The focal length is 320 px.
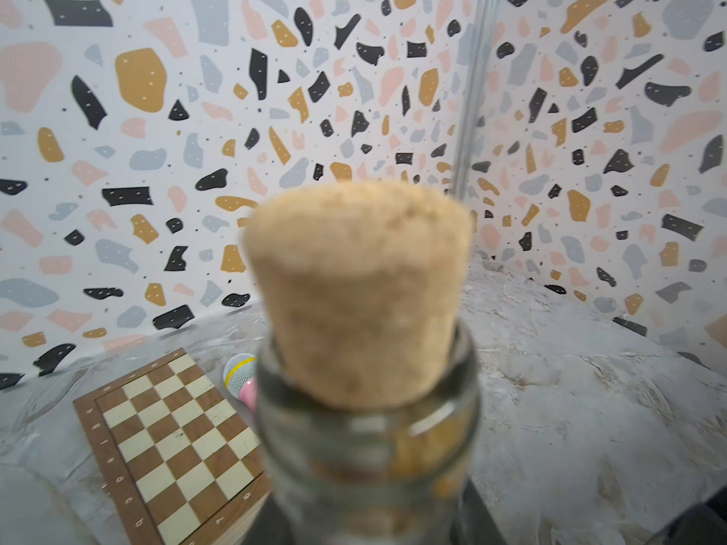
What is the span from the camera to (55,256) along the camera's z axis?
0.424 metres

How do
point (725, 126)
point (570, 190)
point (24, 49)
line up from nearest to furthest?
point (24, 49), point (725, 126), point (570, 190)

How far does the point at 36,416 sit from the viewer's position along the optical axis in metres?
0.395

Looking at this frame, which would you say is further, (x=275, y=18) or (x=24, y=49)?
(x=275, y=18)

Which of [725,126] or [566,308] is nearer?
[725,126]

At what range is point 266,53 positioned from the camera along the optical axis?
0.478 metres

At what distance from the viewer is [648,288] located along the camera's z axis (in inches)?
22.39

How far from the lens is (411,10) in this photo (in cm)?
58.3

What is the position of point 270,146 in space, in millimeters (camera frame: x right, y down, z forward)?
(-149, -189, 532)

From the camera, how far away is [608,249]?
606mm

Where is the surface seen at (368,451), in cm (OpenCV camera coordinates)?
(0.1, 3.1, 6.0)

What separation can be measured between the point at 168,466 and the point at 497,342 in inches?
18.22

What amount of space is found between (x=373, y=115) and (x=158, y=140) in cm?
36.2

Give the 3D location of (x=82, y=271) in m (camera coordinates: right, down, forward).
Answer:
(-0.373, -0.001, 0.446)

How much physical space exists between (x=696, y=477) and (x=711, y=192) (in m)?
0.391

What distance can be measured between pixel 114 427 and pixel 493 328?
532 mm

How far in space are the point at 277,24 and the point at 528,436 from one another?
617 mm

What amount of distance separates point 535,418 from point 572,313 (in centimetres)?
27.1

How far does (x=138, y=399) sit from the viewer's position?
380 millimetres

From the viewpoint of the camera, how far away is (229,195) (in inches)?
20.57

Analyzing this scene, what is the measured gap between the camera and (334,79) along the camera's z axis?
21.71 inches

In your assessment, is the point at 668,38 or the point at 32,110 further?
the point at 668,38

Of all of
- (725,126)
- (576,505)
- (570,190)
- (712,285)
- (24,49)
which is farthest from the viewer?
(570,190)
